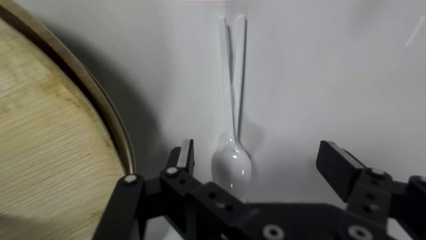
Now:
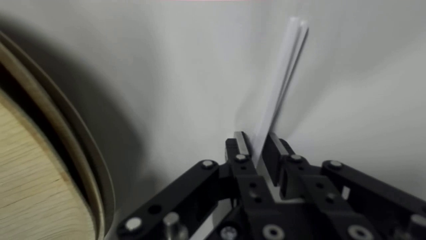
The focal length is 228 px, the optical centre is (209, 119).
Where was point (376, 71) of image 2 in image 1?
[335, 56]
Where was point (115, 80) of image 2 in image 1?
[133, 70]
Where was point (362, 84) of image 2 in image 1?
[326, 67]
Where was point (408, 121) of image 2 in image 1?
[361, 94]
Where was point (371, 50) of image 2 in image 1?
[331, 41]
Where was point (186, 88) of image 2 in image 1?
[191, 75]
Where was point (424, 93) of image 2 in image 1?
[371, 72]
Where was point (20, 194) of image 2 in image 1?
[54, 170]
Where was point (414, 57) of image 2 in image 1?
[362, 46]
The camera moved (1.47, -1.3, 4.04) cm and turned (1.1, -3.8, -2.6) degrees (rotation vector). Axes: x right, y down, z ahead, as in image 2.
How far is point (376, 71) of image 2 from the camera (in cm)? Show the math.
In image 1: (335, 56)
Lens distortion: small
Corrected for the turn = (335, 56) rotated by (-1.1, 3.8, 2.6) degrees = (358, 65)
Shift in x = 358 - 376 = -18 px
Pixels from centre = 358 - 209 = 149 px
Depth = (focal length * move right - pixels from centre * move ahead) / shift = (228 * 1.47 - 149 * 4.04) / (-18) = (335.16 - 601.96) / (-18) = -266.8 / (-18) = 14.8 cm
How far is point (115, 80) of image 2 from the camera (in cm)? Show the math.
In image 1: (133, 70)
Lens distortion: small
Corrected for the turn = (133, 70) rotated by (-1.1, 3.8, 2.6) degrees = (152, 72)
Shift in x = 152 - 115 = 37 px
Pixels from centre = 152 - 209 = -57 px
Depth = (focal length * move right - pixels from centre * move ahead) / shift = (228 * 1.47 - (-57) * 4.04) / 37 = (335.16 - (-230.28)) / 37 = 565.44 / 37 = 15.3 cm
